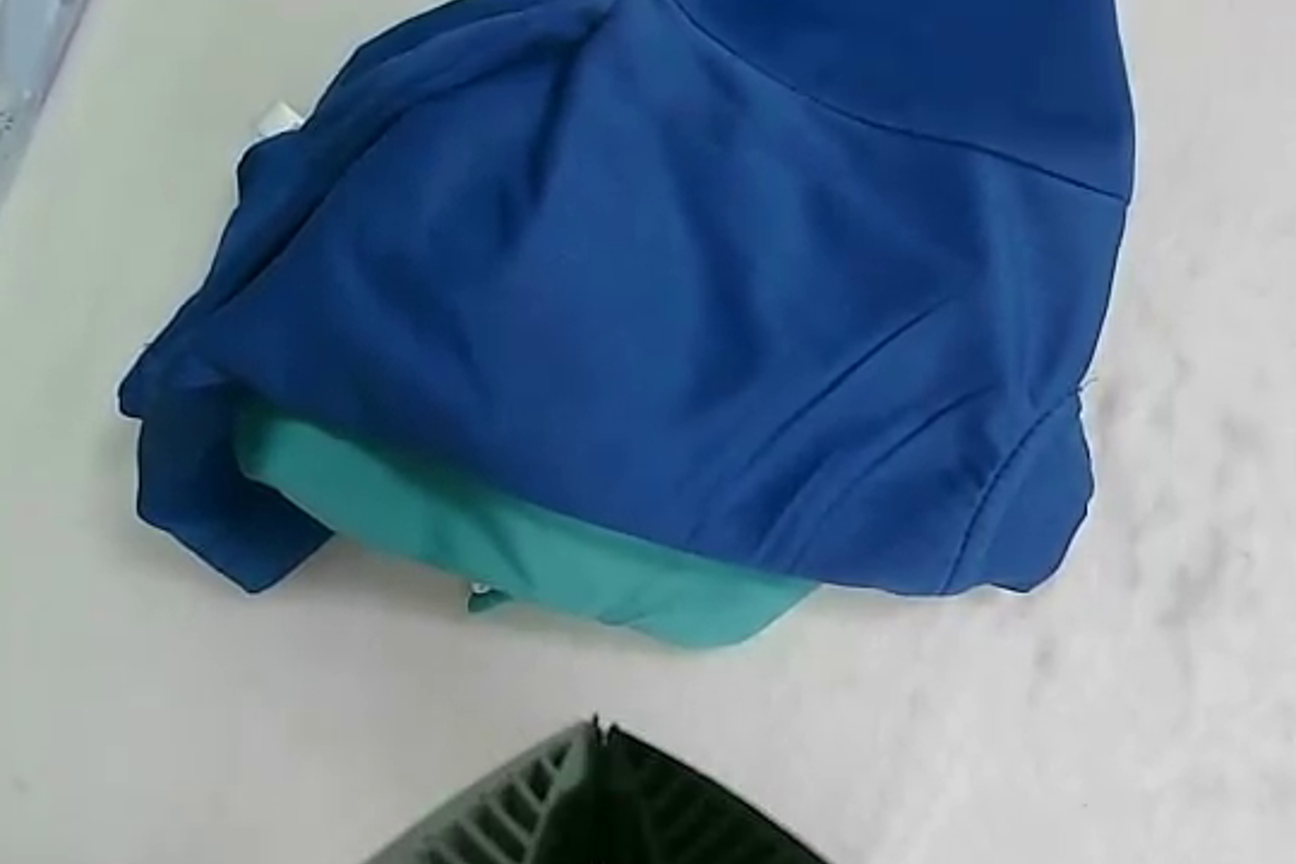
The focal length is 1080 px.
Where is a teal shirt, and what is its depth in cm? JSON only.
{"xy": [548, 558], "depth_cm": 27.3}
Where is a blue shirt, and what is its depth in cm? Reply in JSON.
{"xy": [690, 294], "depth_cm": 26.0}
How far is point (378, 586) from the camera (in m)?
0.324
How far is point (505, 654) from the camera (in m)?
0.312
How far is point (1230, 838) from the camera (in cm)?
26.3
